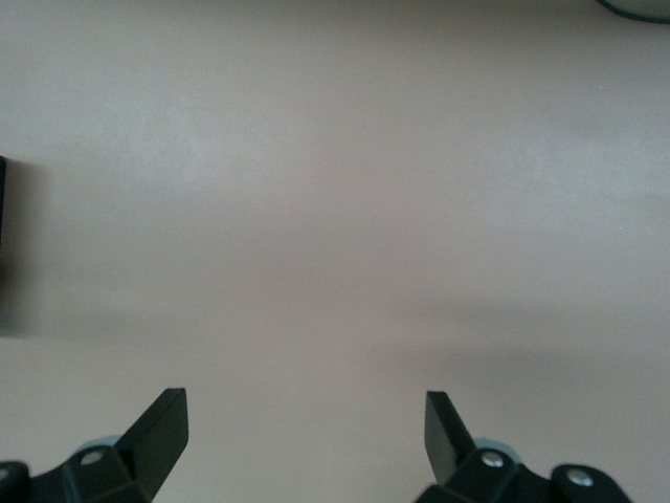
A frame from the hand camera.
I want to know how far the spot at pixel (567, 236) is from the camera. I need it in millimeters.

around 560 mm

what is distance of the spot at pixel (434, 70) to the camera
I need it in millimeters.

around 540 mm

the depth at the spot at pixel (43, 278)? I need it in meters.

around 0.571 m

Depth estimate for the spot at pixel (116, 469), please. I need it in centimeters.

around 10.6 cm

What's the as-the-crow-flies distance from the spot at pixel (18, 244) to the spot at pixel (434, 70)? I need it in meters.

around 0.627 m

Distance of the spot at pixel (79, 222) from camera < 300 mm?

no

